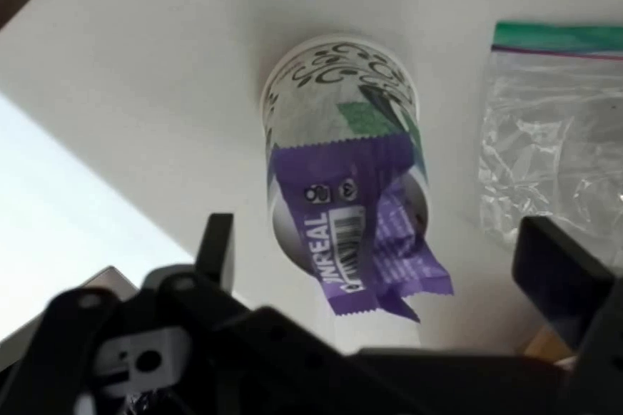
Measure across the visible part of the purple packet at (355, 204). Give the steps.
Real size ≈ 6.1 cm
Opposite edges: (338, 141), (385, 309)
Size in pixels = √((385 − 338)² + (309 − 141)²) = 174 px
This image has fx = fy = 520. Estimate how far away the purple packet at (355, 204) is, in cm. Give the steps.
Depth = focal length × real size / size in pixels = 520 × 6.1 / 174 = 18.2 cm
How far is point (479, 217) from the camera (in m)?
0.330
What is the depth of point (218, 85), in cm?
30.3
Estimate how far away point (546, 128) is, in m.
0.296
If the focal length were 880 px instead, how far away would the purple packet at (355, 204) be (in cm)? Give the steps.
Depth = focal length × real size / size in pixels = 880 × 6.1 / 174 = 30.9 cm
